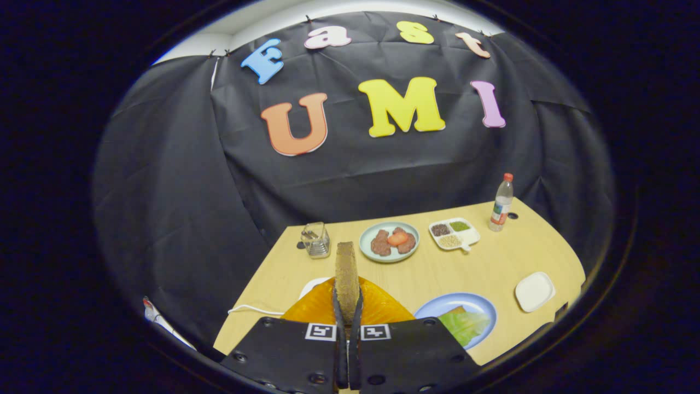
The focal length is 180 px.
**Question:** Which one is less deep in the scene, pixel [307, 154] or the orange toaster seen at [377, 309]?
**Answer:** The orange toaster seen at [377, 309] is nearer.

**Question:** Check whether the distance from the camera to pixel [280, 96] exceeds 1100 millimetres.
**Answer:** No

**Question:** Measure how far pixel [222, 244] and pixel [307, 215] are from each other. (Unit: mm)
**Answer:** They're about 486 millimetres apart.

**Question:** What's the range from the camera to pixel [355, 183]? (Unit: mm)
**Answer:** Close to 801 millimetres.

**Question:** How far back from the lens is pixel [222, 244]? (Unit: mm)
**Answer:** It's 640 millimetres away.

